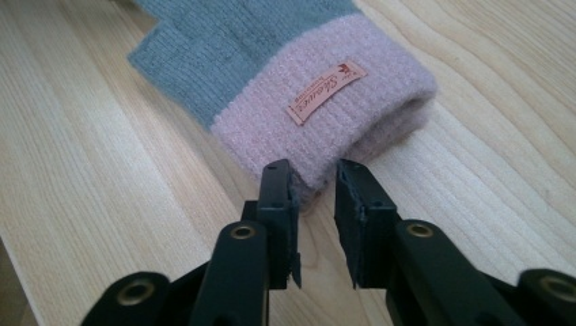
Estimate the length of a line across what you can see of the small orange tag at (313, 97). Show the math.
Physical size ≈ 3.1 cm
Opposite edges: (290, 116), (356, 65)
Apparent size = √((356 - 290)² + (116 - 65)²) = 83 px
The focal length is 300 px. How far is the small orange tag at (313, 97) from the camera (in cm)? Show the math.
Distance from the camera = focal length × physical size / apparent size = 300 × 3.1 / 83 = 11.2 cm
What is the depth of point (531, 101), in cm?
14.4
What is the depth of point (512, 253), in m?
0.127
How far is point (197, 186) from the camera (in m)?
0.143
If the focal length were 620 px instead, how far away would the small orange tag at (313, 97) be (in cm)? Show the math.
Distance from the camera = focal length × physical size / apparent size = 620 × 3.1 / 83 = 23.2 cm
